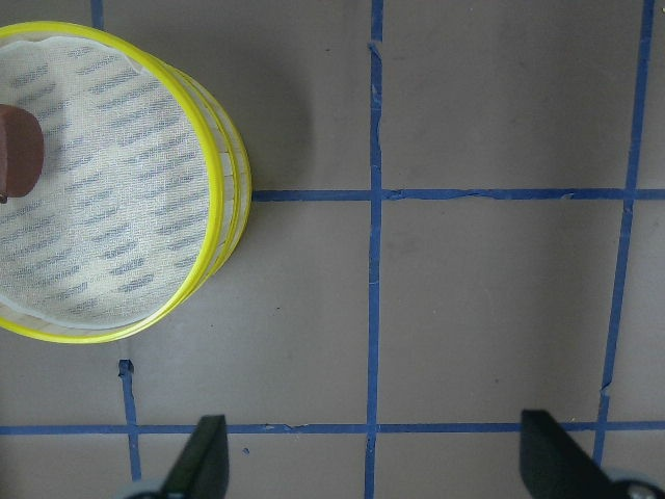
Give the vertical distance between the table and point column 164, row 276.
about 9.2 cm
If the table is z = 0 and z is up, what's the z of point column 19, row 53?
about 10.4 cm
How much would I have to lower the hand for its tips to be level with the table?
about 30.0 cm
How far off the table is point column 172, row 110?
about 9.3 cm
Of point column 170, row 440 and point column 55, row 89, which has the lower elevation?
point column 170, row 440
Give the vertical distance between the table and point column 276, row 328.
about 0.0 cm
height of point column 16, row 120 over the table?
about 10.2 cm
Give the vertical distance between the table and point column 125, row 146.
about 9.1 cm
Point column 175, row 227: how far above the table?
about 9.1 cm
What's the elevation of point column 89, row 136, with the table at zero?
about 9.1 cm
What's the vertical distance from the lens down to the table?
about 44.6 cm
